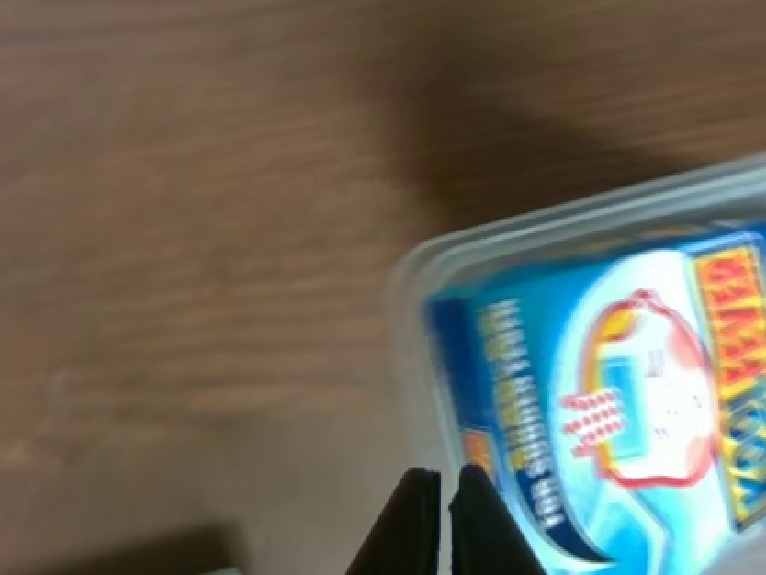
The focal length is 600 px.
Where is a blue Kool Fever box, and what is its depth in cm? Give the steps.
Pixel: (642, 359)
Opposite edges: (613, 248), (698, 571)
Apparent size = sqrt((698 - 613)^2 + (571 - 248)^2) = 334 px
Physical size: about 10.3 cm
Distance from the camera = focal length * physical size / apparent size = 600 * 10.3 / 334 = 18.5 cm
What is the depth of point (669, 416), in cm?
18.5
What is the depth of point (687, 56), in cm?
26.7
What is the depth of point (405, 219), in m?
0.276
